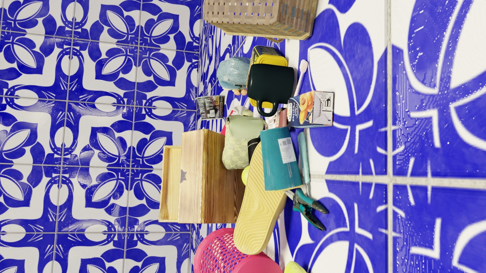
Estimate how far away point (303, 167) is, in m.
0.679
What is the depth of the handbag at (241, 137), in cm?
104.1
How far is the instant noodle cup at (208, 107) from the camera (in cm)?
166.0
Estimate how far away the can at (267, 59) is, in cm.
89.9
